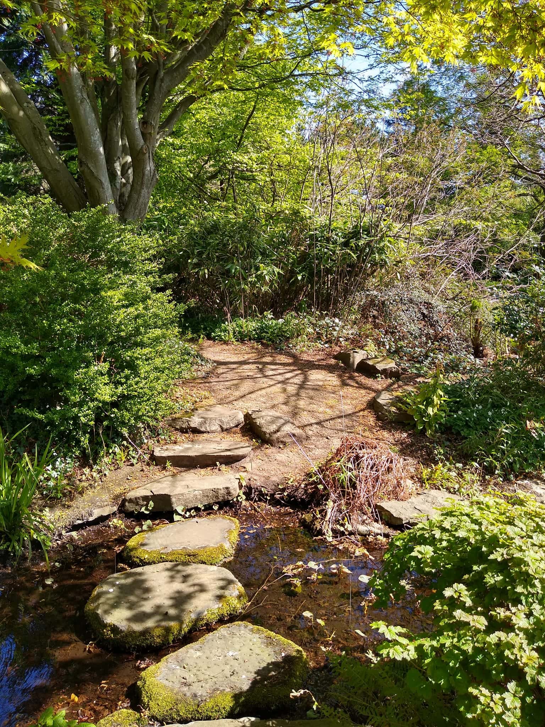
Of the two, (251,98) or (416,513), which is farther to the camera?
(251,98)

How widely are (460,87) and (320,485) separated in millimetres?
13805

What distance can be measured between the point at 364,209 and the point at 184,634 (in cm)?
774

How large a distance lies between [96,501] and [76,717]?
1.94 m

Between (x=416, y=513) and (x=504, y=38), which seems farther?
(x=416, y=513)

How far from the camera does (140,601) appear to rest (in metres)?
3.11

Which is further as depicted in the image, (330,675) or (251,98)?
(251,98)

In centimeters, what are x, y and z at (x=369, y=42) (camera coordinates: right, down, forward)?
(170, -558, 894)

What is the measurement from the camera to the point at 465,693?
157 cm

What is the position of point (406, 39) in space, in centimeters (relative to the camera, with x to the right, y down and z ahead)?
(151, -366, 579)

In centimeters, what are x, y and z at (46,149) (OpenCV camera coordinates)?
(-276, -261, 626)

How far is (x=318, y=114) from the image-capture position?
9352 mm

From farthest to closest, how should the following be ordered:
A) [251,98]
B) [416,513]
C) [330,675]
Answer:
1. [251,98]
2. [416,513]
3. [330,675]

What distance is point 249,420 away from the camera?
5.63m

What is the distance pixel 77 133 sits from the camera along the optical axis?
247 inches

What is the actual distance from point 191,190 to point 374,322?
15.8 feet

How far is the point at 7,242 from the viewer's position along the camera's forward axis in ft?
9.63

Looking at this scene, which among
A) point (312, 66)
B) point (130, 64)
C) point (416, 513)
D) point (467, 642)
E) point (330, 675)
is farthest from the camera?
point (312, 66)

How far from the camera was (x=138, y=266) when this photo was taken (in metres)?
5.20

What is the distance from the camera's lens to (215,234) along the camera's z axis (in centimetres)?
898

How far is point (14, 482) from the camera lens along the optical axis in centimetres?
387

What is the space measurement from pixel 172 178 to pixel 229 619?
9.39 metres

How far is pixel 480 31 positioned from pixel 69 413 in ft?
14.3
